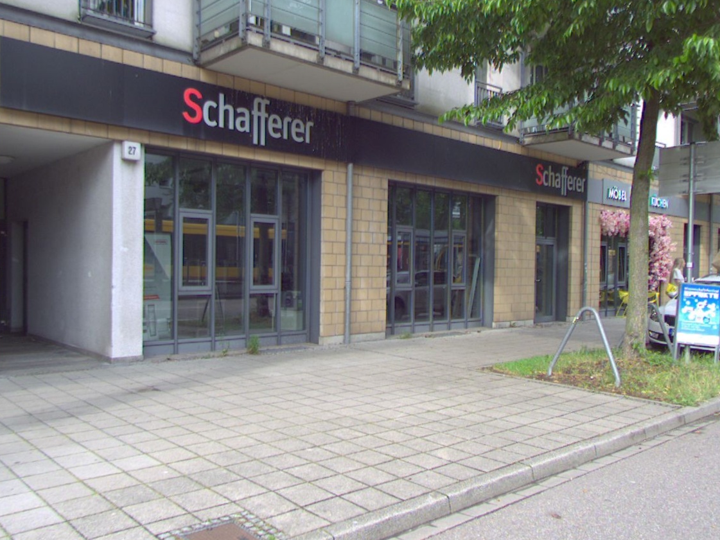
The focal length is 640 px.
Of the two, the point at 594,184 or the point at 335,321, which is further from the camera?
the point at 594,184

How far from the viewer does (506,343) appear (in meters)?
11.9

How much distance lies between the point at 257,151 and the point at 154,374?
393 cm

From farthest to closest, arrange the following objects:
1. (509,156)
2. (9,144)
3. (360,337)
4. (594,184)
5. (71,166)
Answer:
1. (594,184)
2. (509,156)
3. (360,337)
4. (71,166)
5. (9,144)

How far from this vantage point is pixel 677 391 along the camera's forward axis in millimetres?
7933

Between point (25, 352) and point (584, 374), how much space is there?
8.01m

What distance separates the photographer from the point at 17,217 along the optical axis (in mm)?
11667

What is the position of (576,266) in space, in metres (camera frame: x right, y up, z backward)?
(5.67, 0.08, -17.27)

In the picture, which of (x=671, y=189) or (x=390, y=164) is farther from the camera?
(x=390, y=164)

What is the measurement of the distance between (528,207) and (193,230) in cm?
952

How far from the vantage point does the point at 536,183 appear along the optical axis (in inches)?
613

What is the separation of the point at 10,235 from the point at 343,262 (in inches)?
259

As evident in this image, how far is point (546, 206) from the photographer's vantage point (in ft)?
55.8

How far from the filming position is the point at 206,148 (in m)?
9.41

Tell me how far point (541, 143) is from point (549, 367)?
25.9ft

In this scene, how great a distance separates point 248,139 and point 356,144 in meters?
2.34

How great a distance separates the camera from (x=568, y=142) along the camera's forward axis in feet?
50.2

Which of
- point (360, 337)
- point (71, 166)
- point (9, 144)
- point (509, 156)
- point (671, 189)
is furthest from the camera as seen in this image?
point (509, 156)

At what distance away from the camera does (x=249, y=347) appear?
9.88m

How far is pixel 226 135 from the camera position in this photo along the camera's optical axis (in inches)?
373

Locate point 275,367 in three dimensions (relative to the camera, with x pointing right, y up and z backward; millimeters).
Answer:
(-1152, -1283, -8622)

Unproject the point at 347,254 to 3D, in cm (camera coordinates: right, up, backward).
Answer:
(-24, 26, -1135)
